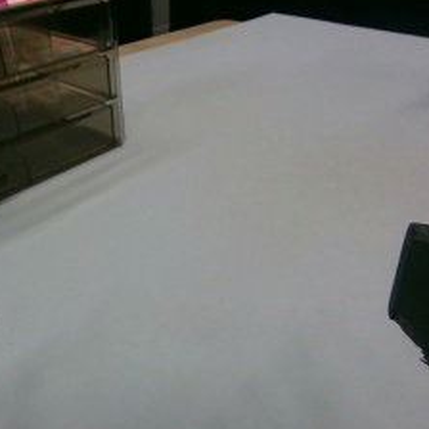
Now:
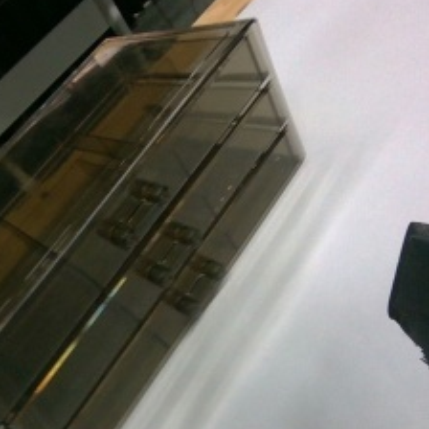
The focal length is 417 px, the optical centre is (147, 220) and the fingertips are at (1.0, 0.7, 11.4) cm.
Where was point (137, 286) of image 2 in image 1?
out of view
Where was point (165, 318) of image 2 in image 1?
out of view
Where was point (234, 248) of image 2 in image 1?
[27, 179]
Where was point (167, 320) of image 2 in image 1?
out of view
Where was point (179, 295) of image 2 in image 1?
out of view
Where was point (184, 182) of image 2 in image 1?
[0, 84]
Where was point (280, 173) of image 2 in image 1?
[96, 142]
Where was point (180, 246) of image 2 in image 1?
out of view
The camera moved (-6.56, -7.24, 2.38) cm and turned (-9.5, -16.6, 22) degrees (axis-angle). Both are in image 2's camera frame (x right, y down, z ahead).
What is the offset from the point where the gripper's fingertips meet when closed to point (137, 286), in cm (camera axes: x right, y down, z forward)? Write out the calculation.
Same point in image 1: out of view, so can't triangulate
Depth by eye ≈ 20.8 cm
Right of the camera = (x − centre x) × depth ÷ focal length = (137 − 147) × 20.8 ÷ 417 = -0.5 cm
Down from the camera = (y − centre y) × depth ÷ focal length = (286 − 220) × 20.8 ÷ 417 = 3.3 cm
Offset = (right, down, depth) − fingertips = (-0.5, 3.3, 20.8) − (1.0, 0.7, 11.4) = (-1.5, 2.6, 9.4) cm
Is that point where the fingertips would close? no
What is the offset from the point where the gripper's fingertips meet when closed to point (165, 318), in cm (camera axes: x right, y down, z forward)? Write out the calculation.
Same point in image 1: out of view, so can't triangulate
Depth by eye ≈ 22.7 cm
Right of the camera = (x − centre x) × depth ÷ focal length = (165 − 147) × 22.7 ÷ 417 = 1.0 cm
Down from the camera = (y − centre y) × depth ÷ focal length = (318 − 220) × 22.7 ÷ 417 = 5.3 cm
Offset = (right, down, depth) − fingertips = (1.0, 5.3, 22.7) − (1.0, 0.7, 11.4) = (0.0, 4.6, 11.3) cm
Is that point where the fingertips would close? no
